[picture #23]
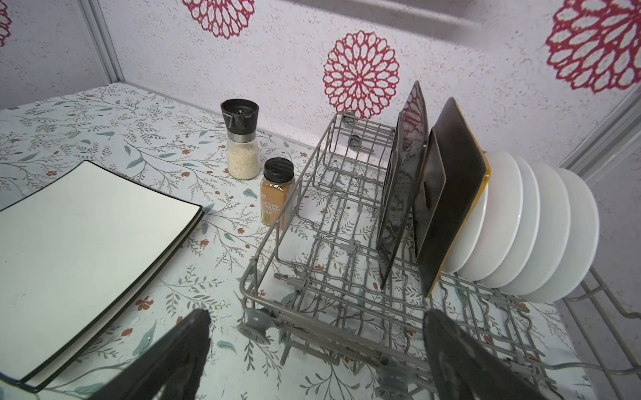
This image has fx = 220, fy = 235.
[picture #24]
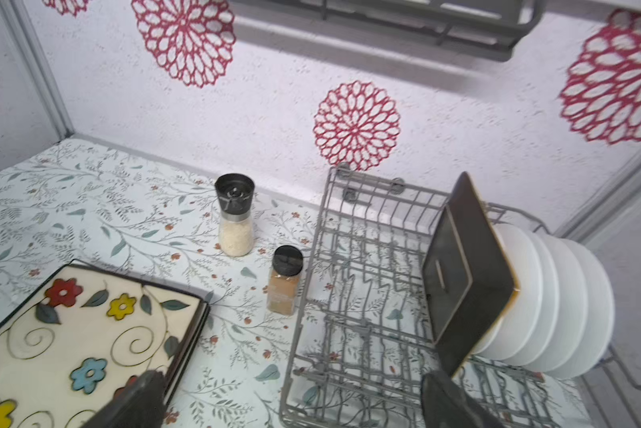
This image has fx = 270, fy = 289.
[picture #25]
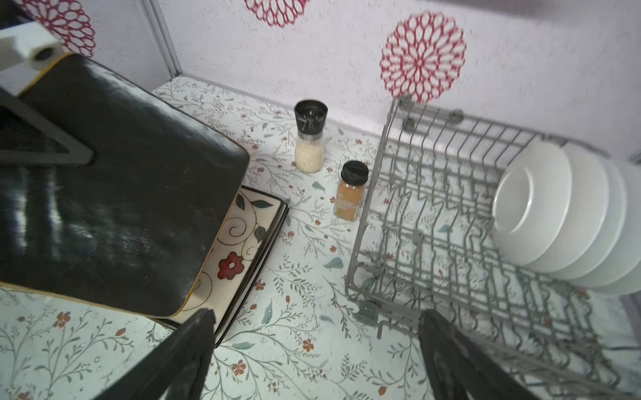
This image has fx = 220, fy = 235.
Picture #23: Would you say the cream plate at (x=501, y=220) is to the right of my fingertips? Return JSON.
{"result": true}
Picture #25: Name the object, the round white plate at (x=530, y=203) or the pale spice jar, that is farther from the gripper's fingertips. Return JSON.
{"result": "round white plate"}
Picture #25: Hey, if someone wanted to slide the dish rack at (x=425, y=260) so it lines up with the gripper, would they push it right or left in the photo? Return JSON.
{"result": "left"}
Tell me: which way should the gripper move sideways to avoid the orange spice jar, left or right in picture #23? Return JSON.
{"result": "right"}
